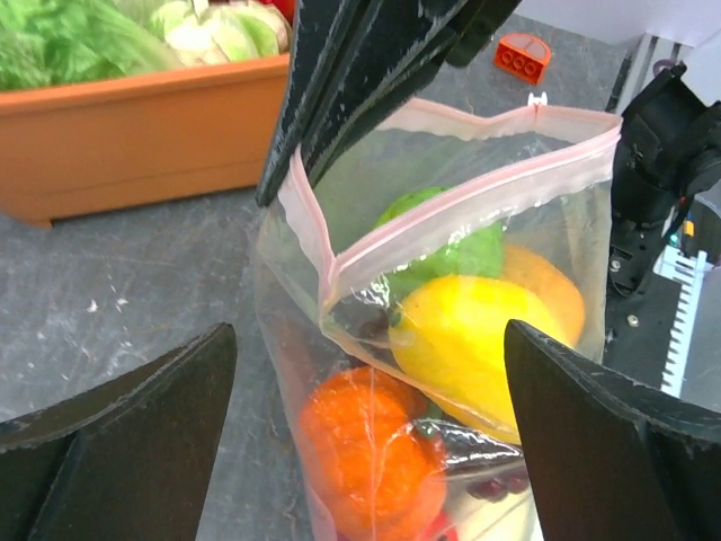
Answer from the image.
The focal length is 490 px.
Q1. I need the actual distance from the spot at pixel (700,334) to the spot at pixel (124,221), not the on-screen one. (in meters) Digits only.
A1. 0.547

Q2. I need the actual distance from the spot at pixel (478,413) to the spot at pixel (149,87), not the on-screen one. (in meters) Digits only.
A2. 0.300

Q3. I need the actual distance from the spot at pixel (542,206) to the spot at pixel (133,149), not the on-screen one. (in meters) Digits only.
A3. 0.345

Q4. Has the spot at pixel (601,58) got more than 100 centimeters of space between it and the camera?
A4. no

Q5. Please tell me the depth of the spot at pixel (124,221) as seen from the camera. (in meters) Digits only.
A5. 0.479

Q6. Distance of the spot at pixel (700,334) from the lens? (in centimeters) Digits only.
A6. 42.4

